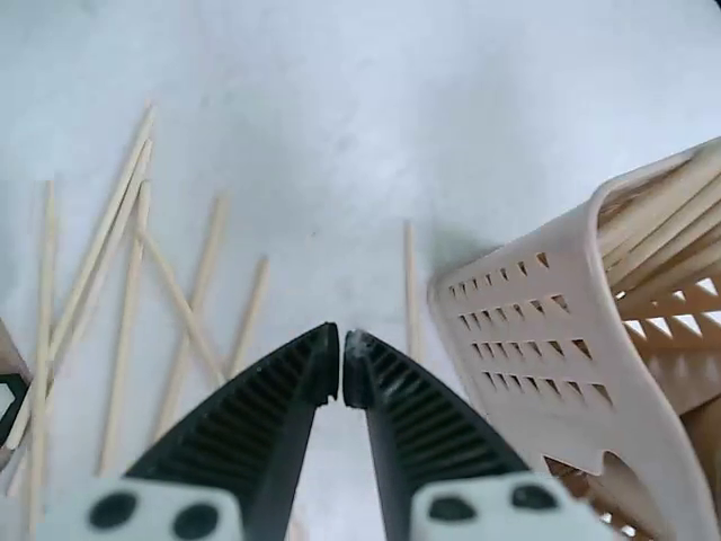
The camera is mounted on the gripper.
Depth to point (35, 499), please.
0.243m

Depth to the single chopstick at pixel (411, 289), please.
0.296m

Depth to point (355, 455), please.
0.274m

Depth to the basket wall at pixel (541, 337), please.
0.189m

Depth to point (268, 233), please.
0.290m

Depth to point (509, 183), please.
0.331m

